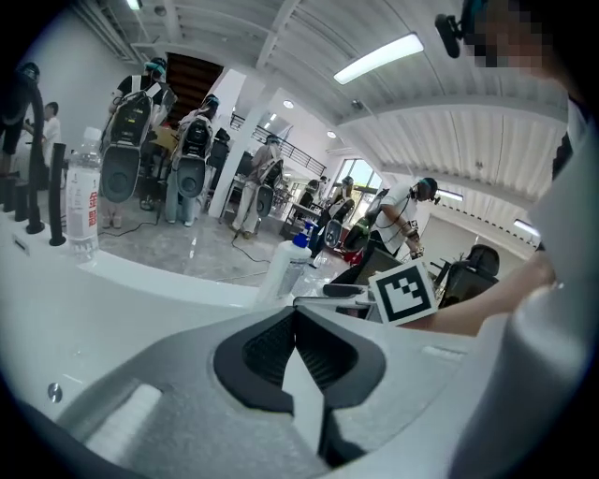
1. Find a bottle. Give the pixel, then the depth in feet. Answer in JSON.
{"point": [282, 272], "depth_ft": 0.9}
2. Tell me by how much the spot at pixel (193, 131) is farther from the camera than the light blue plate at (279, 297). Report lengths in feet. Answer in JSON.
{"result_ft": null}
